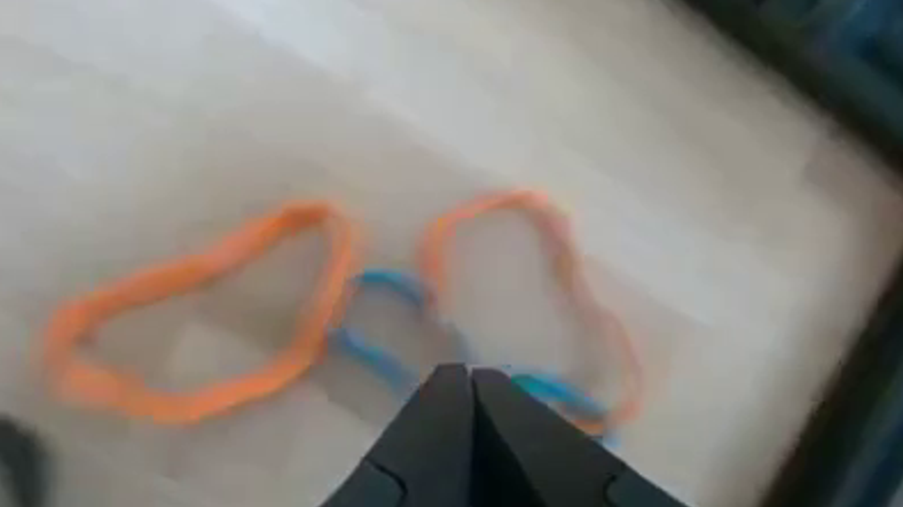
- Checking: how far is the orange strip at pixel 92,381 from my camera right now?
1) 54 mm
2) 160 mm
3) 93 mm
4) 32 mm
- 2
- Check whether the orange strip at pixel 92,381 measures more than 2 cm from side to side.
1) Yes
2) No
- 1
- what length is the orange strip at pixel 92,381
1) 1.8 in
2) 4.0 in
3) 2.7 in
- 3
